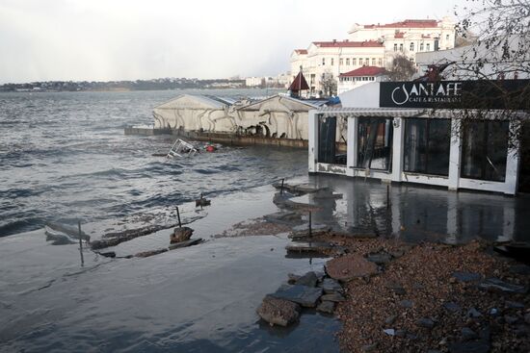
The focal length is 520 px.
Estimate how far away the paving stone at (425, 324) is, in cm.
862.1
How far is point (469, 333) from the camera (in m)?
8.11
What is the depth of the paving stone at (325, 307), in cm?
971.9
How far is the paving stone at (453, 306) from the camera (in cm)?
913.3
